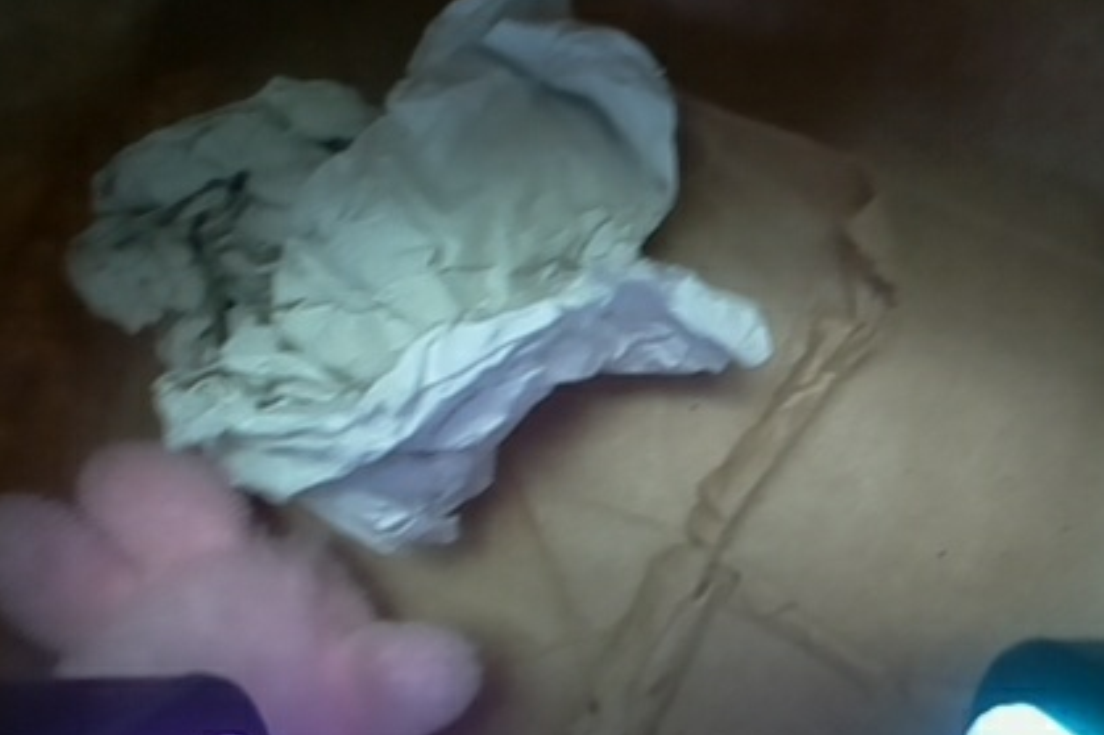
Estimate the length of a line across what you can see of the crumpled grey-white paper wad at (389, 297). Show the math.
Physical size ≈ 5.8 cm
Edges: (157, 399), (679, 171)
Size in the image = sqrt((679 - 157)^2 + (399 - 171)^2) = 570 px
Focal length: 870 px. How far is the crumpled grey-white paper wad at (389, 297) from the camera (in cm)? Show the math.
Distance from the camera = focal length * physical size / size in the image = 870 * 5.8 / 570 = 8.9 cm
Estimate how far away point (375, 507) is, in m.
0.087
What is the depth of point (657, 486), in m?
0.115
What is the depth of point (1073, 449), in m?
0.112
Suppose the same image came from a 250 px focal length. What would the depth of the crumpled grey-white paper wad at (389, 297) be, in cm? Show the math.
Distance from the camera = focal length * physical size / size in the image = 250 * 5.8 / 570 = 2.5 cm
